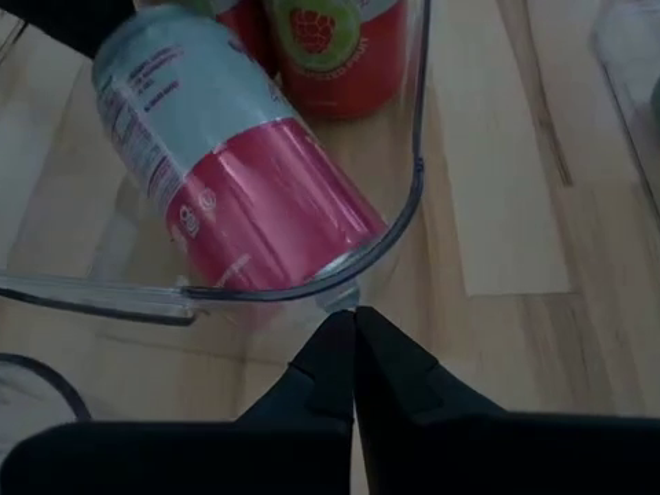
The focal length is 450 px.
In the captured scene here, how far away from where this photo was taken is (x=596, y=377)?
170mm

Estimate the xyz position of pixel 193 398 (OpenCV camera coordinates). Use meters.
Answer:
(-0.058, 0.064, 0.184)

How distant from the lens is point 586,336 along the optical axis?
178 mm

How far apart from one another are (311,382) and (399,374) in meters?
0.014

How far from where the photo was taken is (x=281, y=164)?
0.133m

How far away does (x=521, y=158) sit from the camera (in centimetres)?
22.0

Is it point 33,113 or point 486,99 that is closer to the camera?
point 486,99

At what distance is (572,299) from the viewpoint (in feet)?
0.607

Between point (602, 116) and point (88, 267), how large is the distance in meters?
0.268

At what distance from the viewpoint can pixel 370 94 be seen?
22.4cm

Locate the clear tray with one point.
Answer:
(395, 235)

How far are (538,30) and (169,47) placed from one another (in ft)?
0.704

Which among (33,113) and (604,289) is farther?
(33,113)

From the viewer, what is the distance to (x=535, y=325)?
0.182 metres

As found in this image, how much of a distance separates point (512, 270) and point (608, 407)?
0.060 metres

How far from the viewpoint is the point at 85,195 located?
246 mm

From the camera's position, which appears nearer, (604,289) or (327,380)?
(327,380)

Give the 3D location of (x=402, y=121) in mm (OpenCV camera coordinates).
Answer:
(38, -67, 240)
